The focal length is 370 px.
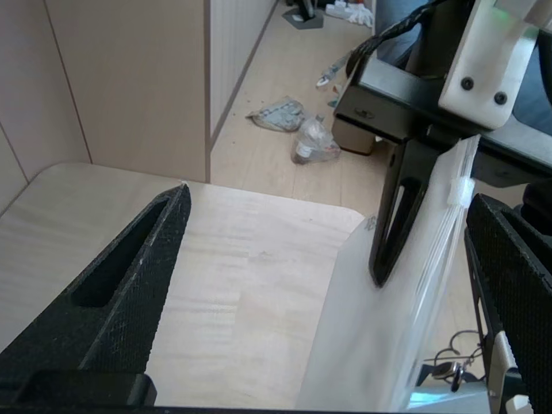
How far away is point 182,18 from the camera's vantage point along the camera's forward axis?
0.292 meters

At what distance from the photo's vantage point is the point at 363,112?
0.182m

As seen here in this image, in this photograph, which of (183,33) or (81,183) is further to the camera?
(81,183)

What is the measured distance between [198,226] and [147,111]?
11.7cm

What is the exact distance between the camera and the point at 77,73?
1.102ft

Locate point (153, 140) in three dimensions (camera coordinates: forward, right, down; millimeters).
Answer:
(378, -120, -66)

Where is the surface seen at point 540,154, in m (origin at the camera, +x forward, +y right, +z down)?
(0.170, 0.127, -0.025)

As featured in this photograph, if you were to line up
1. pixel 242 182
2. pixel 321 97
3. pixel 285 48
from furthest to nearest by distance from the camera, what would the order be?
pixel 285 48 > pixel 321 97 > pixel 242 182

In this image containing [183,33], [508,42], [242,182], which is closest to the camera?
[508,42]

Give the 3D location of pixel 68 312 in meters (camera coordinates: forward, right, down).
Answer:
(0.071, -0.038, 0.020)

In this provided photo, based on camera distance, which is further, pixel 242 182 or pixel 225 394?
pixel 242 182

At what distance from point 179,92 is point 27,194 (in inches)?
7.21

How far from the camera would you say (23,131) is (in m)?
0.361

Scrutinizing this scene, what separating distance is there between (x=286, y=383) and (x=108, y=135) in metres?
0.286

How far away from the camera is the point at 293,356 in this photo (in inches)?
11.42

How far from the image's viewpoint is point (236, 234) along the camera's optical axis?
0.369m

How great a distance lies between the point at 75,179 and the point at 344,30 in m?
2.730

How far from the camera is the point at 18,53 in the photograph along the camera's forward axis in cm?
32.5

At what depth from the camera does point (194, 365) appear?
277 millimetres

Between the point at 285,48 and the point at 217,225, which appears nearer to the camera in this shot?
the point at 217,225

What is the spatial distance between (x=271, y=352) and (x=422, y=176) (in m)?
0.187

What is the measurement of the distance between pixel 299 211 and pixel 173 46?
0.197 meters

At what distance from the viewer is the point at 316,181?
1.554 meters
